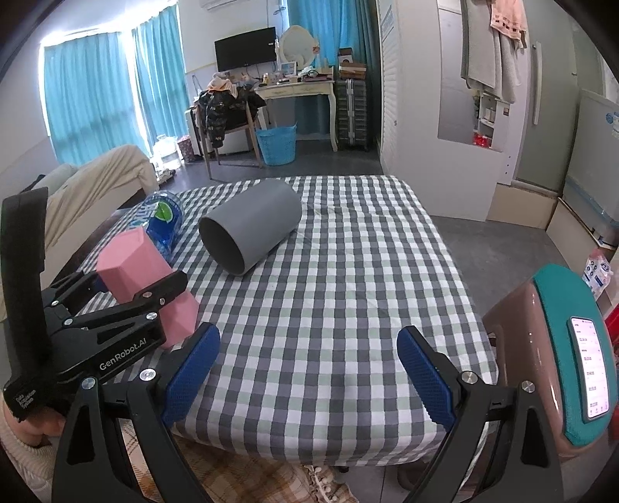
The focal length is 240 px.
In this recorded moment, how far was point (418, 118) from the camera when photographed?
84.9cm

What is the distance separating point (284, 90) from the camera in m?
1.755

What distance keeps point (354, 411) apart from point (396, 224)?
22.4 centimetres

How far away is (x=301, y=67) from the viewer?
181.4cm

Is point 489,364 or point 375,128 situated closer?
point 489,364

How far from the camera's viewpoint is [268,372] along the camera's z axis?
0.163 meters

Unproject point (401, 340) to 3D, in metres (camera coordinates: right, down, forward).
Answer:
(0.044, 0.038, 0.103)

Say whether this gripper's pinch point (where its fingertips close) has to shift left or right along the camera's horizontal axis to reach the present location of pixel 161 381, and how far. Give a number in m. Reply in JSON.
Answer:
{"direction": "left", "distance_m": 0.052}

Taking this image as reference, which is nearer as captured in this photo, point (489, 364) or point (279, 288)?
point (489, 364)

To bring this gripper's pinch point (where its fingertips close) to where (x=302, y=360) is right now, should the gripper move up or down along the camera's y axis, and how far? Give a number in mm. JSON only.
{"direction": "down", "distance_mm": 39}

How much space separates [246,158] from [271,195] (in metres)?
2.220

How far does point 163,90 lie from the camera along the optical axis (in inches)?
86.79

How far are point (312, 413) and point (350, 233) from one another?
0.203m

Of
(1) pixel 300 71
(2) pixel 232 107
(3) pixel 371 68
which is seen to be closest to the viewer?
(2) pixel 232 107

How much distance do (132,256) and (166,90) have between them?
362.9 cm

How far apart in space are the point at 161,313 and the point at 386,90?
5.629 feet

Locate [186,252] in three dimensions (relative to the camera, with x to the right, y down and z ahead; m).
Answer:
(-0.159, -0.010, 0.280)

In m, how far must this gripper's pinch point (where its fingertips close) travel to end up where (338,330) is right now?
0.065

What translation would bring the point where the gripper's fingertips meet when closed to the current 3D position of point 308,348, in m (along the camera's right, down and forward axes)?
(-0.002, 0.031, 0.048)

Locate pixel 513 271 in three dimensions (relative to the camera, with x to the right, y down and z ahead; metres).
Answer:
(0.972, 0.054, 0.831)

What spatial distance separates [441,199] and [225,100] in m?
1.529

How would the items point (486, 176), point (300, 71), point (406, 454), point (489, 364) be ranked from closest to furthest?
point (406, 454)
point (489, 364)
point (486, 176)
point (300, 71)

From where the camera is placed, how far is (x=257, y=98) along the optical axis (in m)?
1.596

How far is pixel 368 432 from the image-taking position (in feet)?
0.404

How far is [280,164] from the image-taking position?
191.2 centimetres

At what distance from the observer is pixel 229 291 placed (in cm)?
22.7
